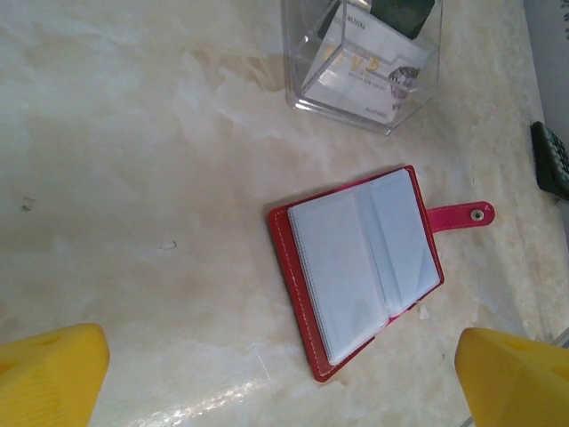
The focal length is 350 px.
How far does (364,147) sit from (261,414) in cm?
19.1

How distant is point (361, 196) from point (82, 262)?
170mm

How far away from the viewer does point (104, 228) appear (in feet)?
0.476

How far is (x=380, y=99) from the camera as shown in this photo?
0.814 ft

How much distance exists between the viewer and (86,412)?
0.285ft

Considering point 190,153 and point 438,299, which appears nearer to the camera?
point 190,153

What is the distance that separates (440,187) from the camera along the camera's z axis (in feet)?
1.079

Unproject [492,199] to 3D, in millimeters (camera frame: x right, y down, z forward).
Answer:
(247, -19, 401)

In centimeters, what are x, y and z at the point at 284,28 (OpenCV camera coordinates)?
(0.4, -12.4, 22.8)

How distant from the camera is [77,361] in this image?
83 mm

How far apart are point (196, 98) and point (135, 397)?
0.142 meters

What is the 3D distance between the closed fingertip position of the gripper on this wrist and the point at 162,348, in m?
0.082

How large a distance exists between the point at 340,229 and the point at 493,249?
10.30 inches

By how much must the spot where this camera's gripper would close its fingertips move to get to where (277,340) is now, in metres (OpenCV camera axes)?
(-0.001, 0.033, 0.097)

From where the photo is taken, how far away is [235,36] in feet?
0.663

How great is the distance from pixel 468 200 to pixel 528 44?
0.424 m

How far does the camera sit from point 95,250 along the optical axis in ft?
0.466

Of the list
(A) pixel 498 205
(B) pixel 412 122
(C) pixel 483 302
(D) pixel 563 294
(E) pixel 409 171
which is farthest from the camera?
(D) pixel 563 294

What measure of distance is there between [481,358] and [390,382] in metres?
0.183

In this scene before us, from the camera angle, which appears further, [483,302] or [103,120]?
[483,302]

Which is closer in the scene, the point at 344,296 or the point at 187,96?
the point at 187,96

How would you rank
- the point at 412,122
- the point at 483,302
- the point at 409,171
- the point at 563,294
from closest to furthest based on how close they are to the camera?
the point at 409,171 → the point at 412,122 → the point at 483,302 → the point at 563,294

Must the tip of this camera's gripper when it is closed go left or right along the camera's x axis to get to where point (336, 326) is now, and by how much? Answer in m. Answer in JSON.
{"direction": "right", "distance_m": 0.033}

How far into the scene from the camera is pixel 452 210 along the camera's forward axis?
293 millimetres

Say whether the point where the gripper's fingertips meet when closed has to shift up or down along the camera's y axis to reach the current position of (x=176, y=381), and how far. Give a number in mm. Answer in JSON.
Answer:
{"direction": "down", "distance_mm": 39}

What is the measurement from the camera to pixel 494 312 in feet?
1.194

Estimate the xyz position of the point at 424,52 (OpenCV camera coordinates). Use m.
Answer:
(0.102, -0.114, 0.243)
